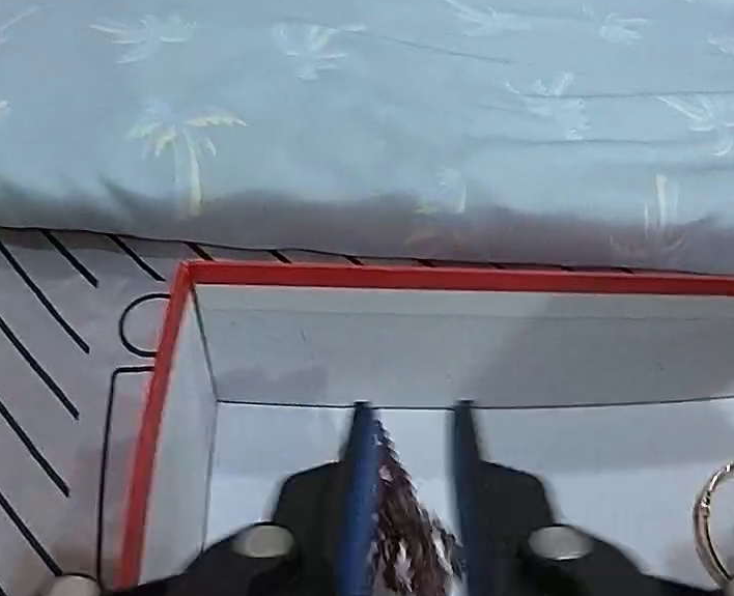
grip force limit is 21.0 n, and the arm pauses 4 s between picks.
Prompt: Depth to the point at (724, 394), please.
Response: approx. 0.207 meters

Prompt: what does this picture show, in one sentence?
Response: a two-fingered gripper is over an open red-rimmed white box, with a dark brown textured thing between its fingers and palm tree fabric behind.

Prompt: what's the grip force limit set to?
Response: the grip force limit is 21.0 n.

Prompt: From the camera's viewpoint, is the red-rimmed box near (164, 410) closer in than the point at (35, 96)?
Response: yes

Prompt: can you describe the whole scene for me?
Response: a gripper with two dark, blue-edged fingers is reaching into an open white box with a red rim. between the fingers there's something dark brown and textured, and part of a gold-coloured ring shows at the right edge. behind the box is pale blue-green fabric with palm trees on it, and the surface to the left has black line patterns.

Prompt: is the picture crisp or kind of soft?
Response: kind of soft and blurry

